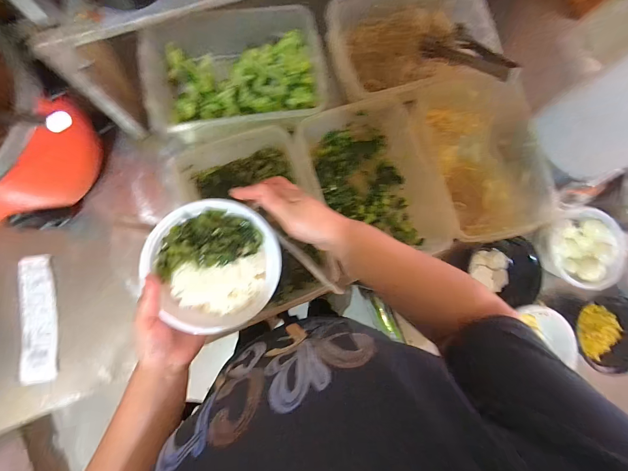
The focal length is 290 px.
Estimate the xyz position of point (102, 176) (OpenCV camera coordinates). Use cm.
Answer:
(-41.5, -11.6, 57.3)

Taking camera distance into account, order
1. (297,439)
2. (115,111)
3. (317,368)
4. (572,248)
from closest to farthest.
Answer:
1. (297,439)
2. (317,368)
3. (115,111)
4. (572,248)

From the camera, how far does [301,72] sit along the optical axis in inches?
22.32

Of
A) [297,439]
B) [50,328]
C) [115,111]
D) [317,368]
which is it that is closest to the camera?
[297,439]

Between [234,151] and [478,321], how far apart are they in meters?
0.478

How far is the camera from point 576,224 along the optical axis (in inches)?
25.20

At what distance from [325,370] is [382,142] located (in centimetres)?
48.3

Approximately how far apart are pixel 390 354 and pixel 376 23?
0.655 meters

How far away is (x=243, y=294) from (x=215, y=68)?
47.1 centimetres

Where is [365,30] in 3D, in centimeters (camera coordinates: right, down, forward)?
(11.0, -43.5, 61.9)

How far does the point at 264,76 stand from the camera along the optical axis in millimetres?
587

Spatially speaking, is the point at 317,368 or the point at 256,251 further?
the point at 256,251

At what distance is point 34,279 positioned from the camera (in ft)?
1.742

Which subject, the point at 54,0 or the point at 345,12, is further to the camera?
the point at 345,12

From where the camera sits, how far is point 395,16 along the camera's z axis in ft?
1.938

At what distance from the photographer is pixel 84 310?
59.1 centimetres

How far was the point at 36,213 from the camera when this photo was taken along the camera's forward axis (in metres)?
0.486

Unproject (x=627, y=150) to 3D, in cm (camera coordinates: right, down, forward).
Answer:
(50.7, -13.7, 47.2)

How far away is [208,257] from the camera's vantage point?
0.356m

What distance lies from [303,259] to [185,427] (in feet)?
0.924

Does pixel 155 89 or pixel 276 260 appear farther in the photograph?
pixel 155 89

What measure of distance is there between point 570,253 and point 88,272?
1046 mm

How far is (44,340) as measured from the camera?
0.525 meters
